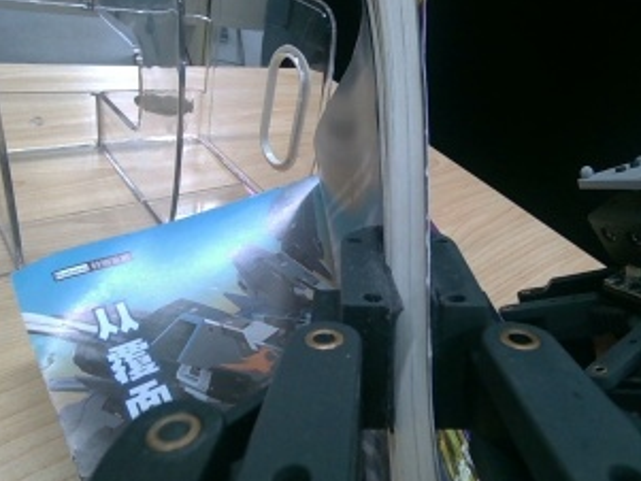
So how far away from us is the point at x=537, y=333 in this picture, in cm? 7.0 cm
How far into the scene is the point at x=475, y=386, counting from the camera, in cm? 7.5 cm
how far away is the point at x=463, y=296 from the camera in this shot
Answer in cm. 8.0 cm
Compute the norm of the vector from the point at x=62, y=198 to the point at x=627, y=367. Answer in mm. 314 mm
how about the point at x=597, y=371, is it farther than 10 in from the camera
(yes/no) no
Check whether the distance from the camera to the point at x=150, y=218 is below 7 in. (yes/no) no
